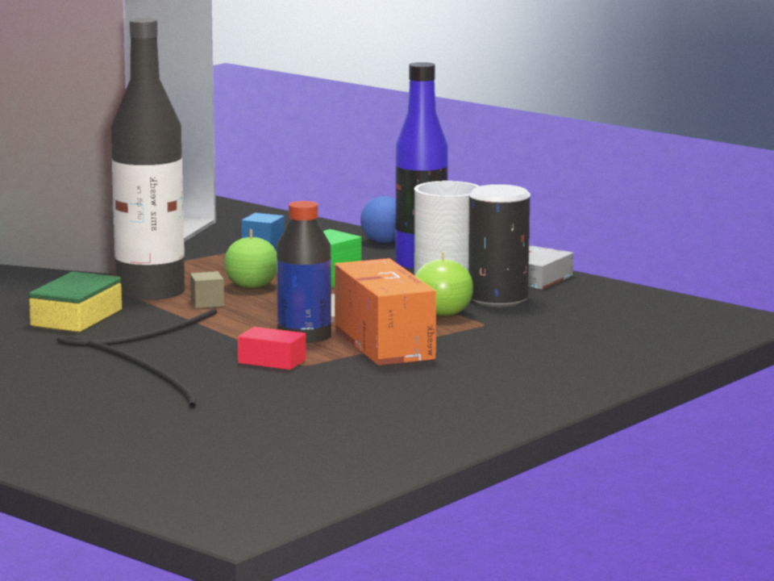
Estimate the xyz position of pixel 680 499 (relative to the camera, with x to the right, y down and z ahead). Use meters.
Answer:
(0.551, 0.392, 4.473)

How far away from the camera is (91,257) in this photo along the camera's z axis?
270.2 cm

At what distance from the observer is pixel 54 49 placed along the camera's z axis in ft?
8.69

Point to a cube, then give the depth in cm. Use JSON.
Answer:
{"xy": [264, 227], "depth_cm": 278.0}

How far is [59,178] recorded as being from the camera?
2.69 metres

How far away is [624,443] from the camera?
4.78m

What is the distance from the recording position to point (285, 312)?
243.8cm

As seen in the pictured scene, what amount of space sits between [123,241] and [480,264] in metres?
0.39

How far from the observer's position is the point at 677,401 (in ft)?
7.65

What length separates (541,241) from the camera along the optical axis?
249.79 inches

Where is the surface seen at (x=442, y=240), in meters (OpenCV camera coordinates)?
(0.060, -0.054, 2.593)

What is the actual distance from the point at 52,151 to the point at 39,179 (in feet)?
0.12

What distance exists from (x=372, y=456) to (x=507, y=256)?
502mm

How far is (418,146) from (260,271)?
238 millimetres

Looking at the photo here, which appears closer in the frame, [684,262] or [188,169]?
[188,169]

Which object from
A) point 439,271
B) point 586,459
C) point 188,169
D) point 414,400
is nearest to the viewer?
point 414,400

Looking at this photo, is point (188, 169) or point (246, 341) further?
point (188, 169)

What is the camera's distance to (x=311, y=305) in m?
2.43
